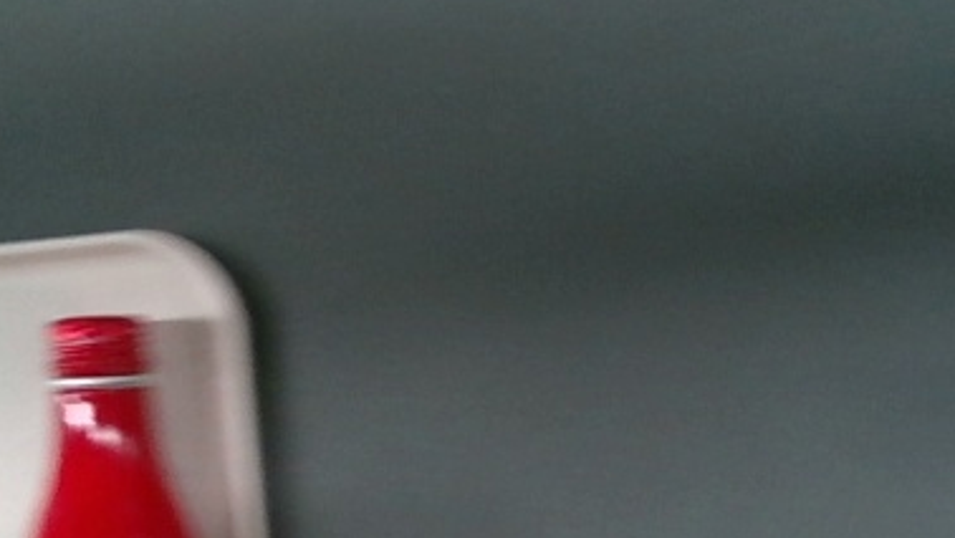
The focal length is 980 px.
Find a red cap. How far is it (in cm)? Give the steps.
Position in the image: (94, 347)
Endpoints: (51, 347), (142, 347)
Apparent size = 142 - 51 = 91 px
Real size ≈ 2.6 cm
Distance from the camera = focal length * real size / apparent size = 980 * 2.6 / 91 = 28.0 cm
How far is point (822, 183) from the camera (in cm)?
30.7
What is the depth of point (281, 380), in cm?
32.1
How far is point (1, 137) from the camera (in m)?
0.33
